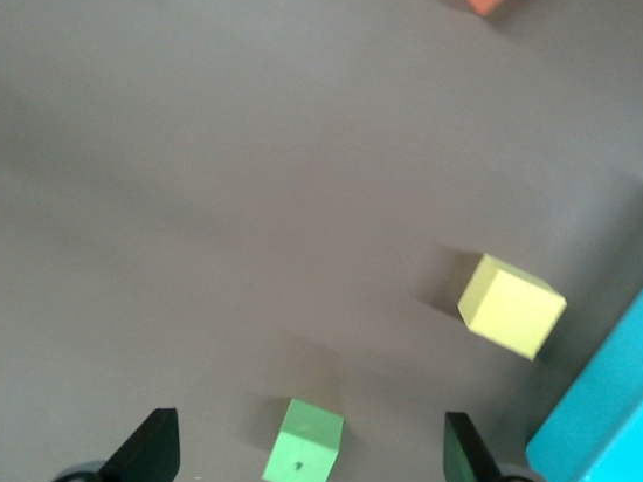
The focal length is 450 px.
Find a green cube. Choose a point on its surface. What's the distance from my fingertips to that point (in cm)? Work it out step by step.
Where the fingertips would meet: pixel (315, 421), depth ≈ 16.4 cm
Green cube: pixel (302, 447), depth ≈ 43.6 cm
Ahead = object depth - fingertip depth = 43.6 - 16.4 = 27.2 cm
Right of the fingertips ≈ -3.1 cm
Down from the fingertips ≈ 12.5 cm
Distance = √(ahead² + right² + down²) = √(27.2² + (-3.1)² + 12.5²) = 30.1 cm
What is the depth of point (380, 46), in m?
0.395
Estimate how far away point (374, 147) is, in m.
0.417
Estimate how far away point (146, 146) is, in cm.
43.2
